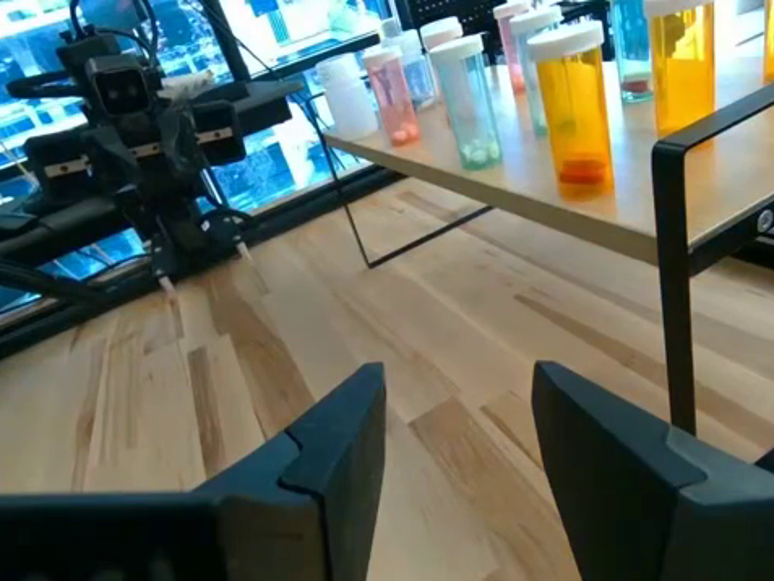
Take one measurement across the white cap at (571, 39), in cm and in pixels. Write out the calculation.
Real span ≈ 2.7 cm
Edges: (527, 51), (603, 32)
Span in pixels = sqrt((603 - 527)^2 + (51 - 32)^2) = 78 px
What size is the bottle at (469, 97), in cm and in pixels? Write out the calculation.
Real span ≈ 6.3 cm
Edges: (454, 41), (488, 165)
Span in pixels = sqrt((488 - 454)^2 + (165 - 41)^2) = 129 px
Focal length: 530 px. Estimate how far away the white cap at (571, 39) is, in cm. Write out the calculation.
Distance from the camera = focal length * real span / span in pixels = 530 * 2.7 / 78 = 18.3 cm
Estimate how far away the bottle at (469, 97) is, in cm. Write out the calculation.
Distance from the camera = focal length * real span / span in pixels = 530 * 6.3 / 129 = 25.9 cm
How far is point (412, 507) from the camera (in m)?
0.291
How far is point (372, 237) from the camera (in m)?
0.638
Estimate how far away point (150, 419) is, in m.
0.436
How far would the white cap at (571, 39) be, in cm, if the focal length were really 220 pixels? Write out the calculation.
Distance from the camera = focal length * real span / span in pixels = 220 * 2.7 / 78 = 7.6 cm
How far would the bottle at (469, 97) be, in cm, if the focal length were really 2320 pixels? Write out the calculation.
Distance from the camera = focal length * real span / span in pixels = 2320 * 6.3 / 129 = 113.3 cm
